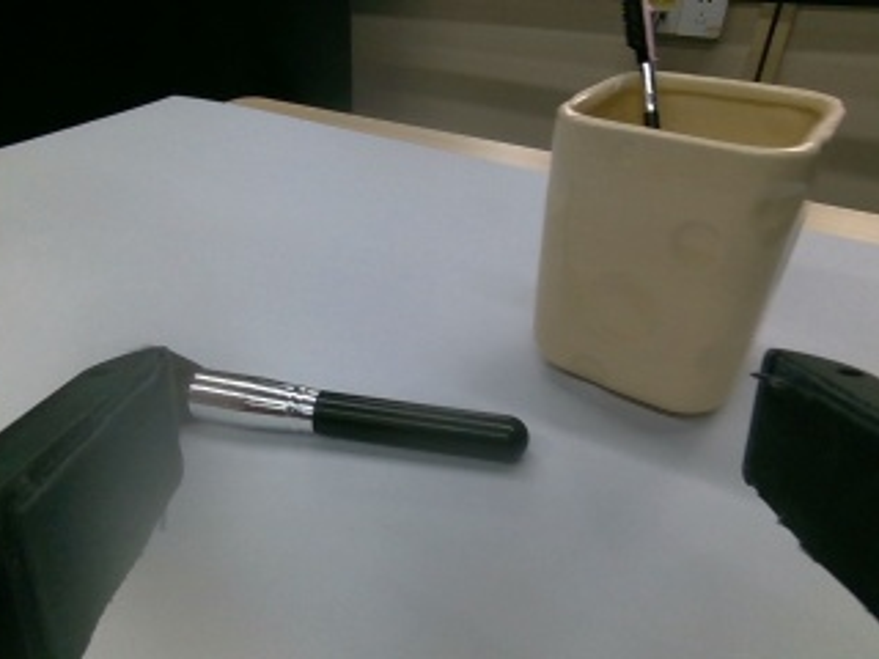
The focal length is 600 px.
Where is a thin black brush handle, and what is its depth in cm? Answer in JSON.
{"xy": [484, 435], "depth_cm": 21.4}
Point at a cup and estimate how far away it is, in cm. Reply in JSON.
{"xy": [677, 199], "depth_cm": 18.6}
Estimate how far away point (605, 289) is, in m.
0.217
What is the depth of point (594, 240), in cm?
21.1
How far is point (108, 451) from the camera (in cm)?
6.7
